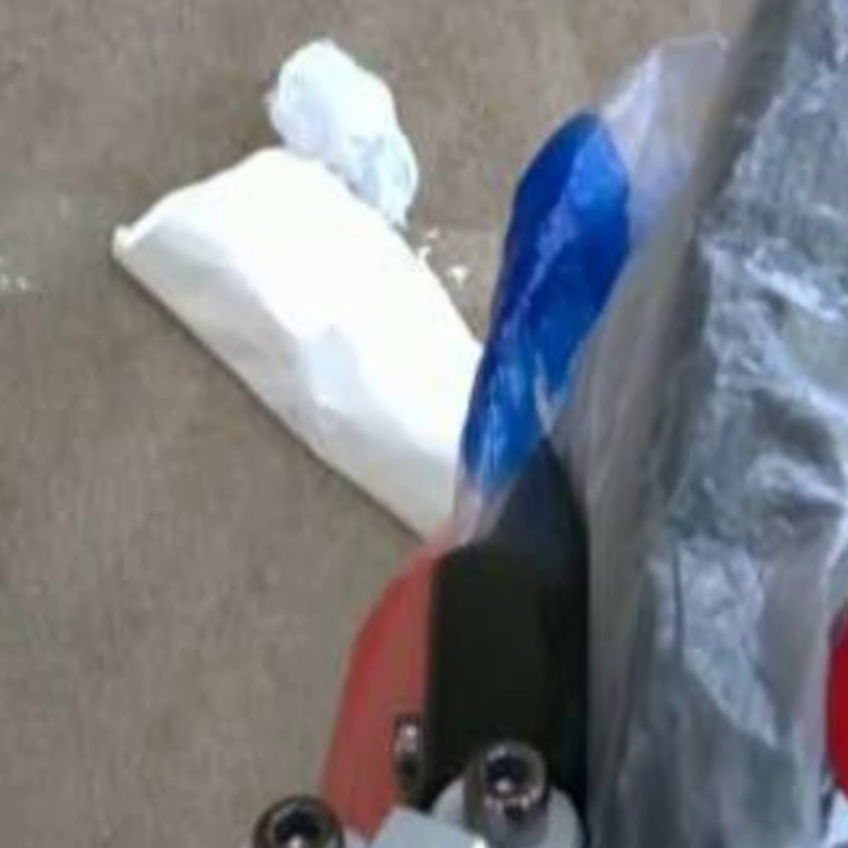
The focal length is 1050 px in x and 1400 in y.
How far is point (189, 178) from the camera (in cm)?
54.9
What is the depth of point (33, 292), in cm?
48.6
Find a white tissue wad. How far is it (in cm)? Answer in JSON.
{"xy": [303, 290], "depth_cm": 51.3}
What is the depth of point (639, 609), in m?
0.099
